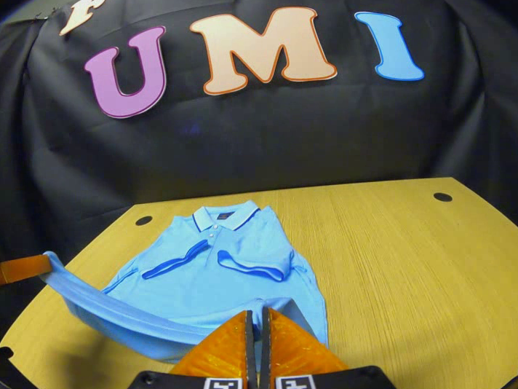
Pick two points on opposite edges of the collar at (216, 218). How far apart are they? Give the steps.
True span ≈ 15.0 cm
Opposite edges: (194, 221), (254, 213)
Span in the image = √((254 - 194)² + (221 - 213)²) = 61 px
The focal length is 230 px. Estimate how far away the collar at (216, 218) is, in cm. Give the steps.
Depth = focal length × true span / span in the image = 230 × 15.0 / 61 = 56.6 cm
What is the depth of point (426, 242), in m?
0.334
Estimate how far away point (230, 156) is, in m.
0.622
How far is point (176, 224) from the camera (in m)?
0.550
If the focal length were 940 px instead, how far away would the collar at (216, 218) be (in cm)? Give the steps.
Depth = focal length × true span / span in the image = 940 × 15.0 / 61 = 231.1 cm
